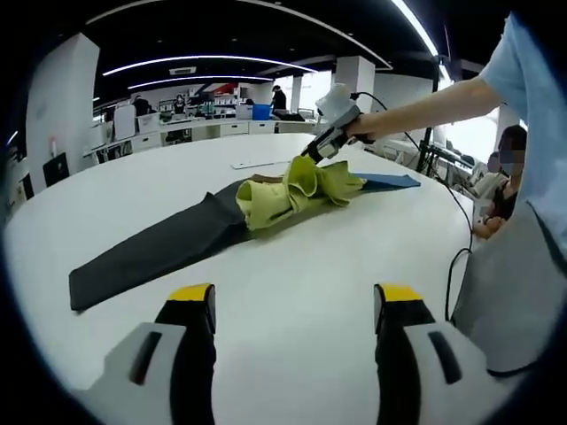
I'd like to know the distance between point (182,82) and point (388,274). (in cm) Just the number. Answer: 735.2
If you measured from the camera, would point (182,82) or point (388,274) be closer? Answer: point (388,274)
Depth of point (406,274) from the viewer, in cm? Just the number. Answer: 21.1
From this vantage point, how far off is point (401,83), in cm? Just the number. Answer: 354.2
Guess how far point (289,102) is from the lens. (in cm) Just the number. Answer: 602.4
I'm trying to tell which is farther from the camera, point (171,263) or point (253,315). Answer: point (171,263)
